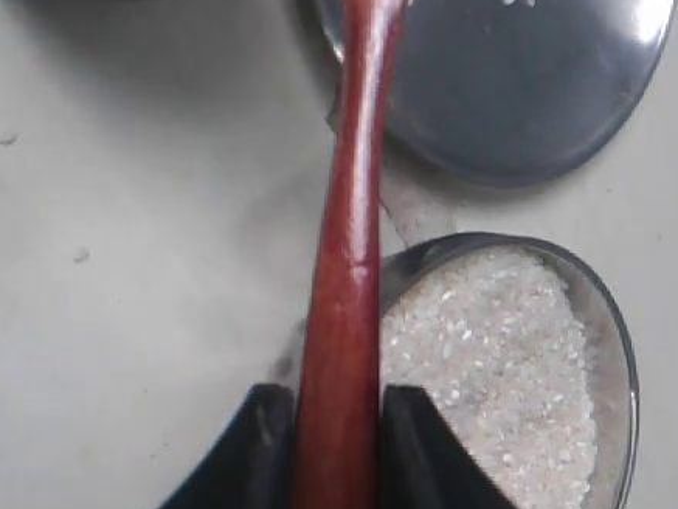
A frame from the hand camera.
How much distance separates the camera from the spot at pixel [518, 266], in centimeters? 23.3 centimeters
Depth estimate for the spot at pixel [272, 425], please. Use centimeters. 10.0 centimeters
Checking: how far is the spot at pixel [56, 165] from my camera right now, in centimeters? 21.1 centimeters
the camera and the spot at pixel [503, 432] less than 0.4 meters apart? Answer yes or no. yes
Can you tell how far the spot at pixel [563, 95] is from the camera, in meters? 0.312 meters
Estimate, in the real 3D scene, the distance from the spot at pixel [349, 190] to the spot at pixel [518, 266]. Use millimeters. 129 millimeters
